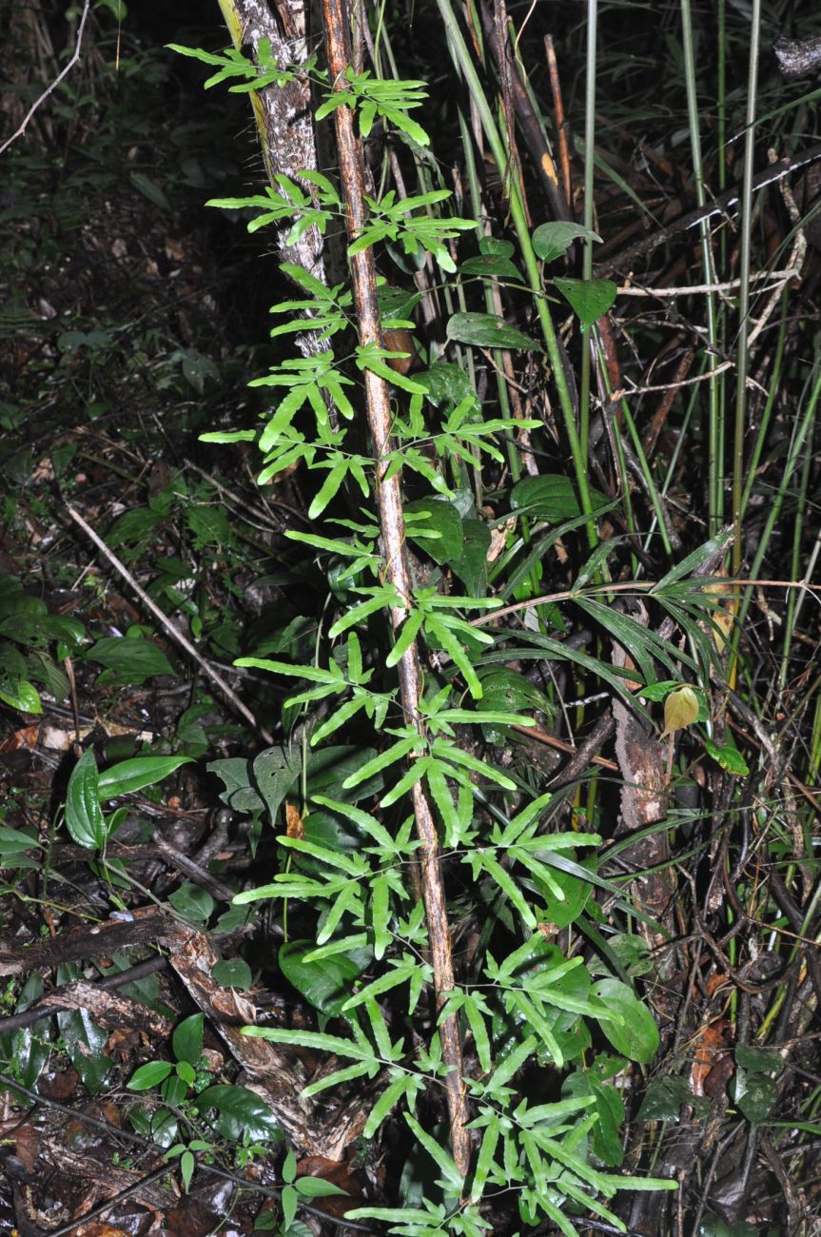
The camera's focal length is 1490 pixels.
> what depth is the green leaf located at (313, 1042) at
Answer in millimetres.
Maybe 1322 mm.
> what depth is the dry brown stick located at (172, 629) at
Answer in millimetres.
Roughly 2053 mm.
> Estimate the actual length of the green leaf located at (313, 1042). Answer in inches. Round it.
Probably 5 in.
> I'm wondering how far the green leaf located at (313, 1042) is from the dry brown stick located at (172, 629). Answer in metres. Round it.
I'd say 0.85 m.
